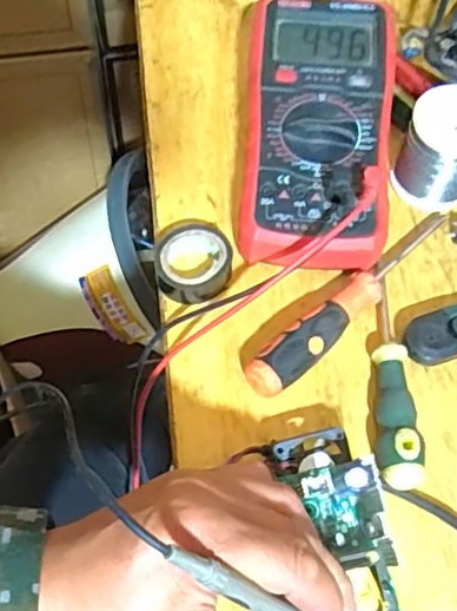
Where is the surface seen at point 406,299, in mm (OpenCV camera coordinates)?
(110, -2, 425)

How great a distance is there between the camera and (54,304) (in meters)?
0.800

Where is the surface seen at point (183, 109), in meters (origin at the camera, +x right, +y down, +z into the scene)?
(-0.033, -0.135, 0.500)

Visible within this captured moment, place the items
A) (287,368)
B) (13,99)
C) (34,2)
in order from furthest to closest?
(13,99), (34,2), (287,368)

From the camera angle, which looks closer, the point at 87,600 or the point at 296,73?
the point at 87,600

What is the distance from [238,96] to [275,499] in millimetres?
316

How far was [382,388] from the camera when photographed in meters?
0.374

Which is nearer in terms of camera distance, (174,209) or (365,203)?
(365,203)

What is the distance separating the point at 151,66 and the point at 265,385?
0.883ft

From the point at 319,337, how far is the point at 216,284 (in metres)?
0.076

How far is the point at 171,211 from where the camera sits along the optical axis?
0.452 meters

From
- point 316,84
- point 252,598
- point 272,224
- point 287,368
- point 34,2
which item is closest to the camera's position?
point 252,598

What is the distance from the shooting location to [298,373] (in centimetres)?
37.4

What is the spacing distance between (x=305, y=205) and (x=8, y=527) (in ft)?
0.812

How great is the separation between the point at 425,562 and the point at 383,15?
34.1 centimetres

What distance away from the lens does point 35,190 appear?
0.860 metres

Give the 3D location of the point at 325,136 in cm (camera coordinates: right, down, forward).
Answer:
(5.8, -9.8, 42.7)

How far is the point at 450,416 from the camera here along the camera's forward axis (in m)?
0.382

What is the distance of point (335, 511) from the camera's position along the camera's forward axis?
33.3cm

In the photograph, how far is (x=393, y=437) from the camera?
13.77 inches

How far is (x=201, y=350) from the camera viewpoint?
0.401 meters

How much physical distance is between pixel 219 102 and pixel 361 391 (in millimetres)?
236

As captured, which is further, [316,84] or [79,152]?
[79,152]
